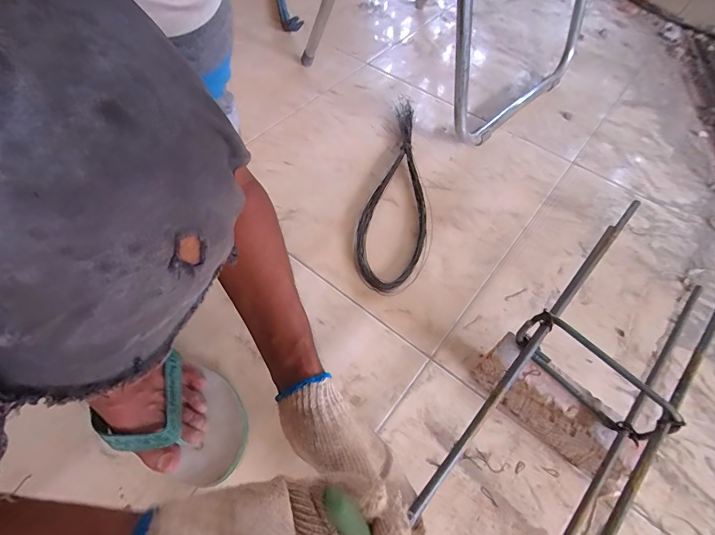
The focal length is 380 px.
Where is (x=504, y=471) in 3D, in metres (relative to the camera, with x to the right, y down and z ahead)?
(0.170, 0.236, 0.441)

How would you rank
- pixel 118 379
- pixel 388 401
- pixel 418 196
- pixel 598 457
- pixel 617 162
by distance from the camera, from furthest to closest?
pixel 617 162, pixel 418 196, pixel 388 401, pixel 598 457, pixel 118 379

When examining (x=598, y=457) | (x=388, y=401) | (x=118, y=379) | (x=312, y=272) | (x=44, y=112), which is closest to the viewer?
(x=44, y=112)

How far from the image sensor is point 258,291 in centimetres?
37.5

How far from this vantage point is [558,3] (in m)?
1.00

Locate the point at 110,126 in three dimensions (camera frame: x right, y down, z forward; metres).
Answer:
(-0.072, -0.041, 0.111)

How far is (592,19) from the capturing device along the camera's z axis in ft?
3.29

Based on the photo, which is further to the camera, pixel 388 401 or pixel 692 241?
pixel 692 241

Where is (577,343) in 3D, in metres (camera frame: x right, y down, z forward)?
(0.297, 0.104, 0.516)

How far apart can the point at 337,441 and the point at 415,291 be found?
0.971ft

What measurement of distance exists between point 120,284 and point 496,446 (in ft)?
1.49

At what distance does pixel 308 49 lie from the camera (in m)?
0.78

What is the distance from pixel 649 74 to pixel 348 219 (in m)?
0.81

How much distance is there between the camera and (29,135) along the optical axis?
101 mm

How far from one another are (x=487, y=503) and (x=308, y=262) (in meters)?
0.38

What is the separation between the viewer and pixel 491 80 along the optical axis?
83.2 cm

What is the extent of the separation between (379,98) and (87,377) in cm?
78.5

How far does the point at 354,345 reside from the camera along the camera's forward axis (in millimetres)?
515

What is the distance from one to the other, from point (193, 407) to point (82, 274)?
0.38 m

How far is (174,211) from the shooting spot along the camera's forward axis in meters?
0.13

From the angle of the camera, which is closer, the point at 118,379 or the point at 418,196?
the point at 118,379

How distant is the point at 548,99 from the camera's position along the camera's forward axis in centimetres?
81.0

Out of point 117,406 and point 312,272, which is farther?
point 312,272
